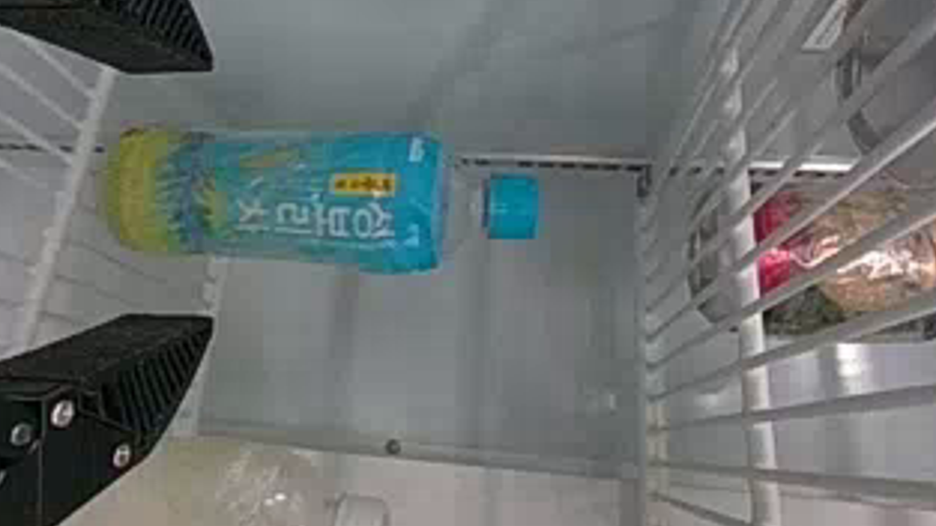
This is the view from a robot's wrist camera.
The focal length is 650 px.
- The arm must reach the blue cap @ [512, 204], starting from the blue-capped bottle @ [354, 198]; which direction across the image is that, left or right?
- right
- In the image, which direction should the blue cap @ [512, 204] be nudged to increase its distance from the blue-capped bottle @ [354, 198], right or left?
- right
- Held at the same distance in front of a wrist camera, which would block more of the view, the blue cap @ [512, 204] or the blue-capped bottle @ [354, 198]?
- the blue-capped bottle
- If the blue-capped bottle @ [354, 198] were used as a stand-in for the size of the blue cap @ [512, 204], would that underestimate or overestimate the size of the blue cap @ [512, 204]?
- overestimate
